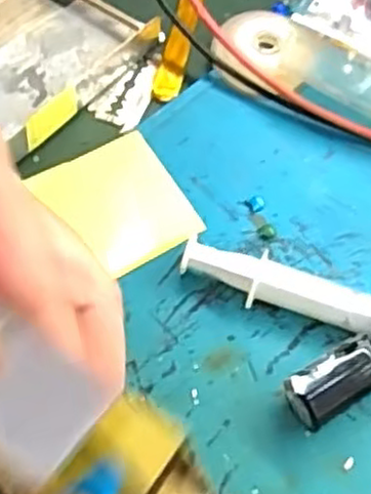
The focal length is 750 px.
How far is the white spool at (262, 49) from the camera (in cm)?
32.1
